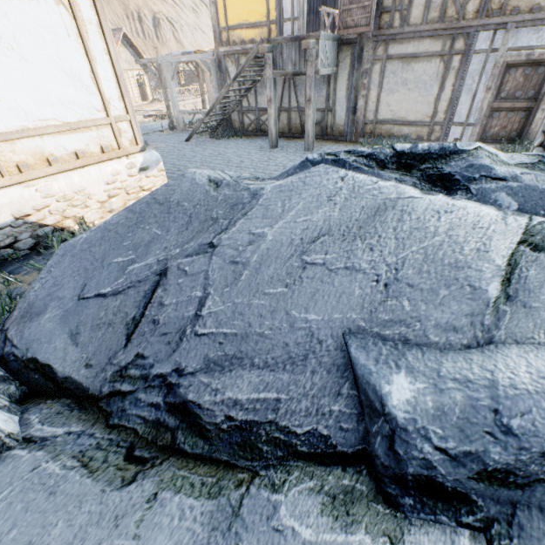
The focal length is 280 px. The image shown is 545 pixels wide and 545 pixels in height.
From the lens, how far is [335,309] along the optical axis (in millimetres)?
1924

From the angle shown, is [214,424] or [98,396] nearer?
[214,424]

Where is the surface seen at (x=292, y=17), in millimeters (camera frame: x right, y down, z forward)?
(651, -8426, 9254)

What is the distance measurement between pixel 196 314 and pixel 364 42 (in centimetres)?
1050

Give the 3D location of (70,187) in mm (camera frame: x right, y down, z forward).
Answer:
(-3572, -1506, 4888)

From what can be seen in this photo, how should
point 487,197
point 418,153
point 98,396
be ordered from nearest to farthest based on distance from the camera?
point 98,396, point 487,197, point 418,153

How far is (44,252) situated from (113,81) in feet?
11.1

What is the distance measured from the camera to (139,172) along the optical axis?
585cm

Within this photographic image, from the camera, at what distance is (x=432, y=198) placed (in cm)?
203

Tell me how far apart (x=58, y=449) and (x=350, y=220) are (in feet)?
8.66

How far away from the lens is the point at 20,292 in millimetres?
3785

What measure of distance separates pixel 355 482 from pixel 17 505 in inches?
79.2

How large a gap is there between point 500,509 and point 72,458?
2.64 metres

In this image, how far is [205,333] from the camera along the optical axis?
6.72 feet

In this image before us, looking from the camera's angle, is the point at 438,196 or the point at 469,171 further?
the point at 469,171

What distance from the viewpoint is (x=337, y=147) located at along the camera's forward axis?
31.9 feet

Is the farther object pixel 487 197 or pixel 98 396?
pixel 487 197

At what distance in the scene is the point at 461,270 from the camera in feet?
6.10

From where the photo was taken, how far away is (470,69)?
7928mm

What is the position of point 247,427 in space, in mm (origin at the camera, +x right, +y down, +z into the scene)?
(-168, 1018, 1826)

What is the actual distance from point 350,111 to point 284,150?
2704 millimetres

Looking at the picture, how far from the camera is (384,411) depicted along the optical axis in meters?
1.52

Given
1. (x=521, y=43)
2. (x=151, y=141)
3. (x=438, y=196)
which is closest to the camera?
(x=438, y=196)
